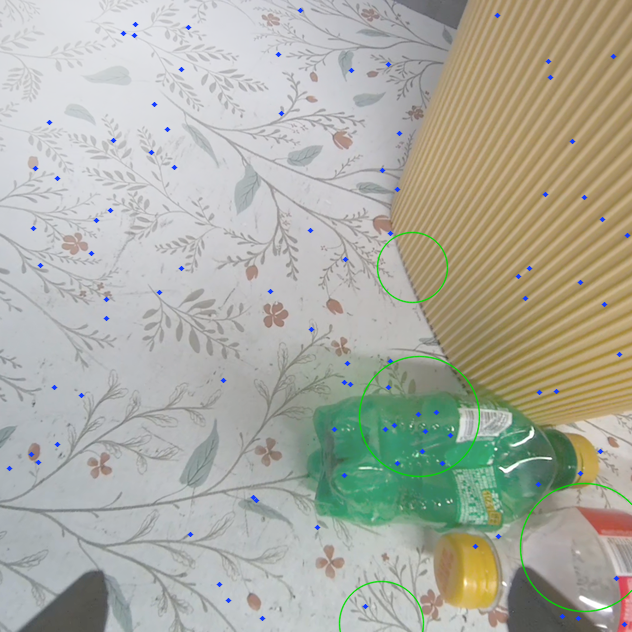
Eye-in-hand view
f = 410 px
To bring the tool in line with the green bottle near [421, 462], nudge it right.
